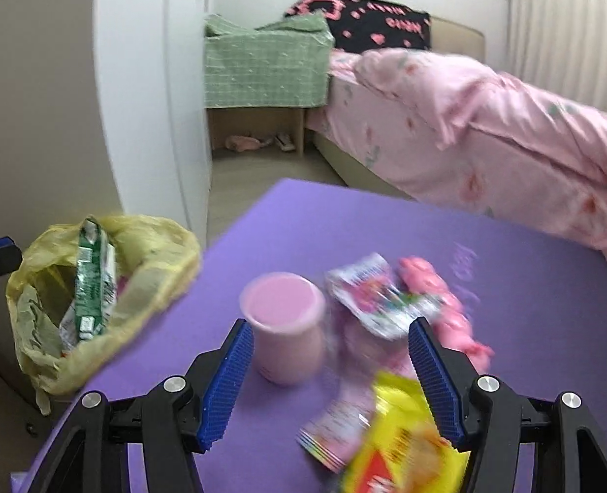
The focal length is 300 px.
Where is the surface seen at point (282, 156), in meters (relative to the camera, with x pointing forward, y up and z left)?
(1.908, 0.580, 0.142)

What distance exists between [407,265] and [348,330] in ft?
0.30

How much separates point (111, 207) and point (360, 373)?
1.168 ft

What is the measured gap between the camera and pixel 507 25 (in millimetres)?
1771

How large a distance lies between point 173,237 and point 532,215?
0.61 metres

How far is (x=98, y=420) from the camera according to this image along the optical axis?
0.186 feet

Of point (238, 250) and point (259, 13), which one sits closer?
point (238, 250)

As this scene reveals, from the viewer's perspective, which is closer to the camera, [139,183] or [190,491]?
[190,491]

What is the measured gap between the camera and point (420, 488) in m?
0.12

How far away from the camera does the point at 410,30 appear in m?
1.66

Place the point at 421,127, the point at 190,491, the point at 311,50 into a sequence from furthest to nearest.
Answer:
the point at 311,50
the point at 421,127
the point at 190,491

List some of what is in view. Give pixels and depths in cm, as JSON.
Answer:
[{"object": "green milk carton", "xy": [94, 281], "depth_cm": 27.5}, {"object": "pink cup", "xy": [283, 325], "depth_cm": 17.2}, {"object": "white-pink wrapper", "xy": [369, 296], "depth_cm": 24.9}, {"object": "yellow snack packet", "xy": [399, 473], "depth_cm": 13.3}, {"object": "yellow trash bag", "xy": [158, 271], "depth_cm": 26.5}, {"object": "pink packet", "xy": [340, 429], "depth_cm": 16.4}]

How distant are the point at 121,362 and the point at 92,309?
0.09m

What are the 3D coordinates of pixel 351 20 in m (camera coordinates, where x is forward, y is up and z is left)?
(1.584, 1.485, -0.277)

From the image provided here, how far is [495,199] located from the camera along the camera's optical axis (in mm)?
561

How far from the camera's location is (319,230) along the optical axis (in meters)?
0.36

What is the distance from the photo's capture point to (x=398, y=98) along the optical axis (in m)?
0.84

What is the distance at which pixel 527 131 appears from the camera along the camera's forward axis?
0.45 meters
